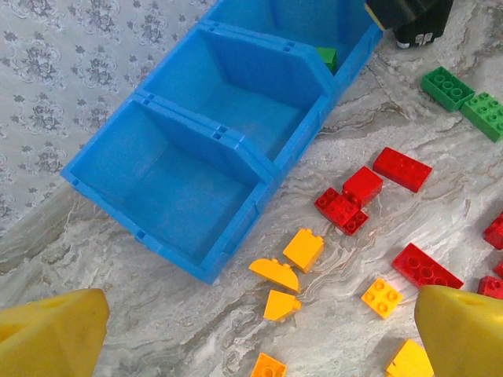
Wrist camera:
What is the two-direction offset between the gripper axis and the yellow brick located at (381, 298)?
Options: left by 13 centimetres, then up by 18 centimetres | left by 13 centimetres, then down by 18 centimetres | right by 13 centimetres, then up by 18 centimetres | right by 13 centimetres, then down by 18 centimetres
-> right by 13 centimetres, then down by 18 centimetres
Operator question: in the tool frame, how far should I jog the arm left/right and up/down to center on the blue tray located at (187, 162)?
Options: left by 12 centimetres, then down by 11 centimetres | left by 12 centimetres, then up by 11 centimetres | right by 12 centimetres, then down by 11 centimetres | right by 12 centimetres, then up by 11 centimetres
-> left by 12 centimetres, then down by 11 centimetres
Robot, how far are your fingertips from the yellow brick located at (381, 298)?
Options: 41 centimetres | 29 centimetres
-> 29 centimetres
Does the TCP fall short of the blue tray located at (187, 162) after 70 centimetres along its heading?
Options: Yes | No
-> No
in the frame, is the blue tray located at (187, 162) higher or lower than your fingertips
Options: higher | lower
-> higher
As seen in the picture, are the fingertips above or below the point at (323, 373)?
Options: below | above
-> above
